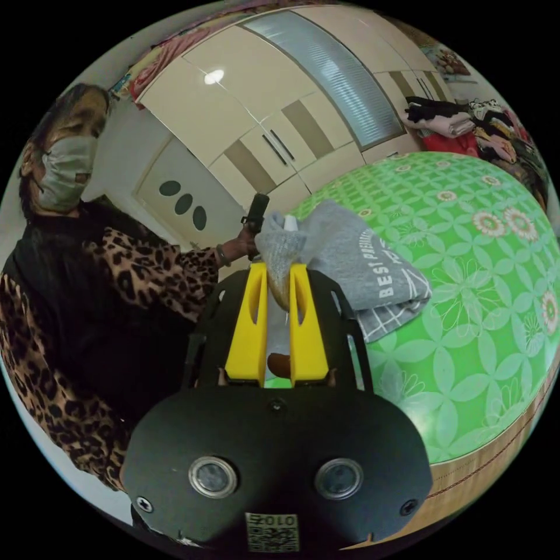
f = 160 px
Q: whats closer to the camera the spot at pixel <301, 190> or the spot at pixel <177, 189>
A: Looks like the spot at pixel <301, 190>.
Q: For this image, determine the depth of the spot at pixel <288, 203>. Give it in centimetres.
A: Close to 111.7 centimeters.
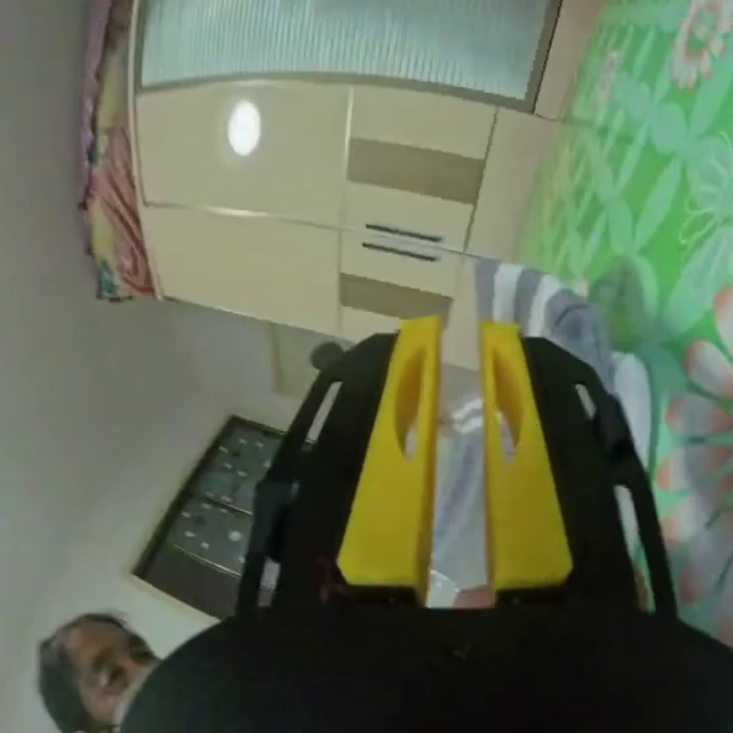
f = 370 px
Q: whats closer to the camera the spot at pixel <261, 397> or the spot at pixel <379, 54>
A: Looks like the spot at pixel <379, 54>.
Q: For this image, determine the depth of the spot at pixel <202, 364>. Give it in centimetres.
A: Close to 323.9 centimeters.
